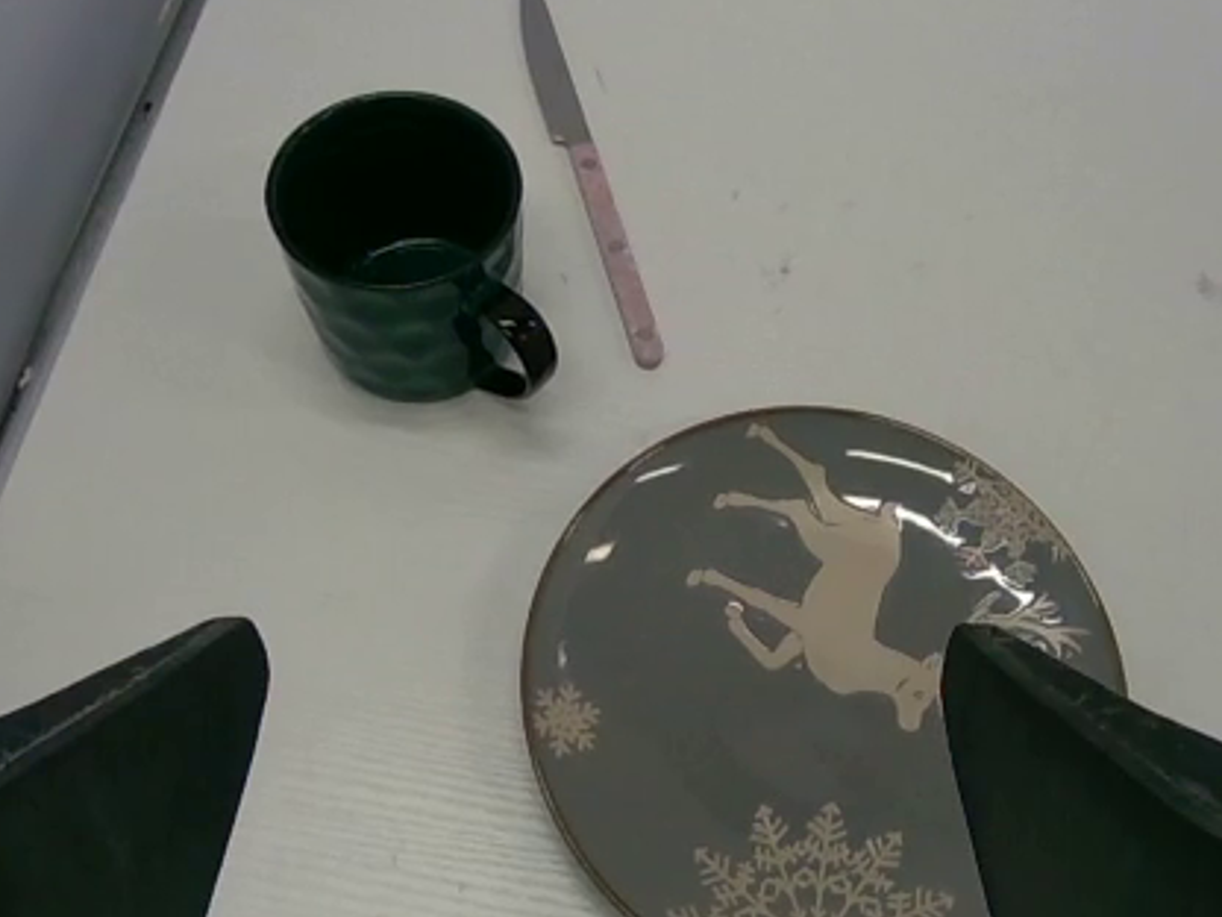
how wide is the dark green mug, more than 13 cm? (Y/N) N
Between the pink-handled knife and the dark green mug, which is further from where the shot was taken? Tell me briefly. Farther: the pink-handled knife
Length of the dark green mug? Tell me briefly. Roughly 11.2 cm.
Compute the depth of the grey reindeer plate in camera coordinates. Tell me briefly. Around 42.1 cm.
